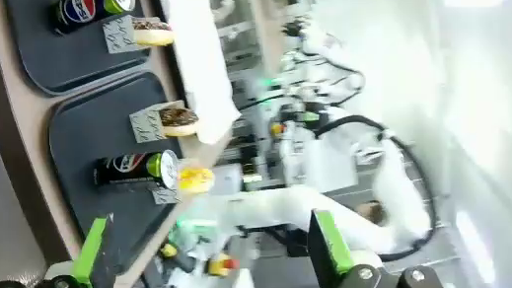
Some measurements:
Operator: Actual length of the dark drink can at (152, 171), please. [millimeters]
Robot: 116
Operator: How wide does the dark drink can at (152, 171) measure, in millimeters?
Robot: 45
